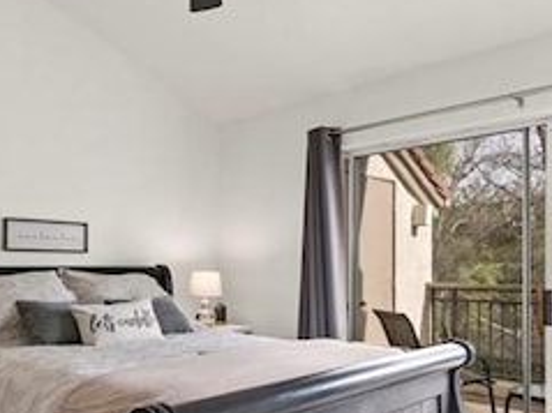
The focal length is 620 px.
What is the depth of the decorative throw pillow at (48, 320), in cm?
312.5
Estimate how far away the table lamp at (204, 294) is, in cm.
457.0
